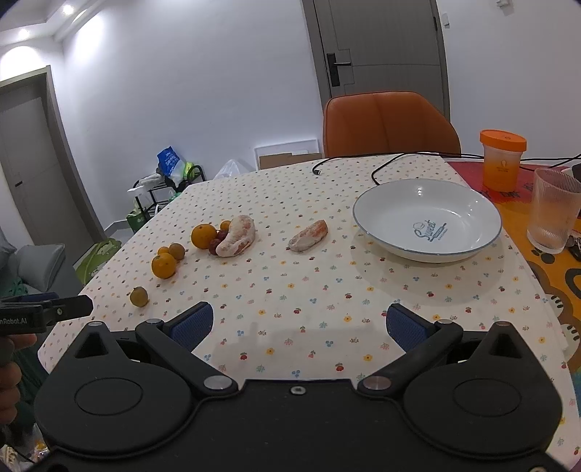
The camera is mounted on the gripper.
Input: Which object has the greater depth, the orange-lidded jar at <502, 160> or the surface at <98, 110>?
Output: the surface at <98, 110>
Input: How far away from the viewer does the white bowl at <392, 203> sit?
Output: 1.3 ft
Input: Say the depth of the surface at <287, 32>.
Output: 4.5 ft
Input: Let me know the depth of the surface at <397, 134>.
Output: 2.5 ft
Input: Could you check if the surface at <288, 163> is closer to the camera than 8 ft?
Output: yes
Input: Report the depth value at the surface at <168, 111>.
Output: 5.7 ft
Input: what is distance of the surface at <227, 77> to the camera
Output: 5.2 ft
